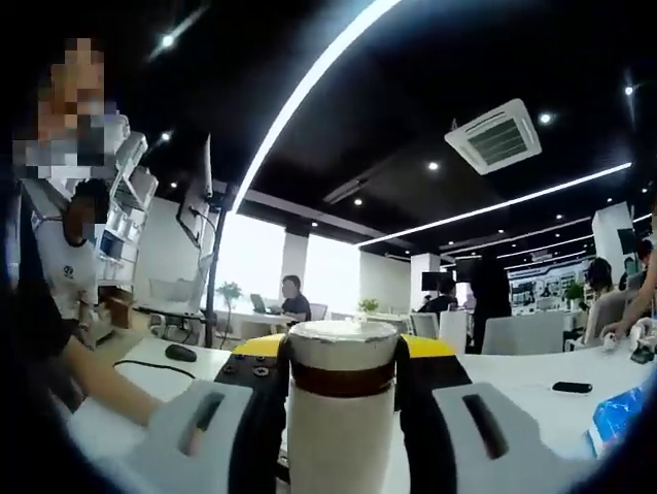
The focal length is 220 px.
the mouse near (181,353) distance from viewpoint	43.7 centimetres.
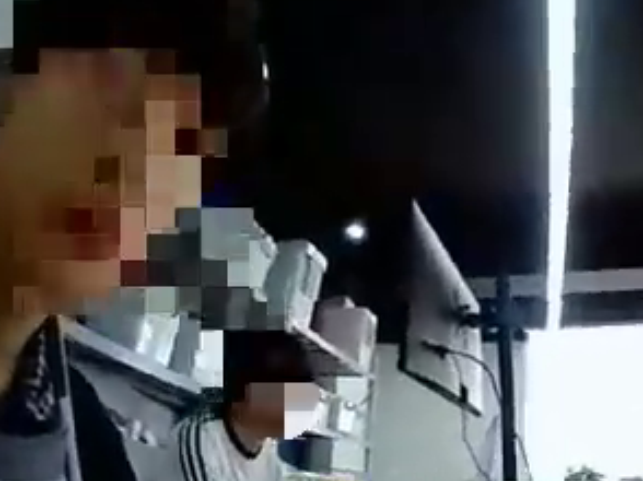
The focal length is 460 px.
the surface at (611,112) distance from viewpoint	224.0 centimetres.
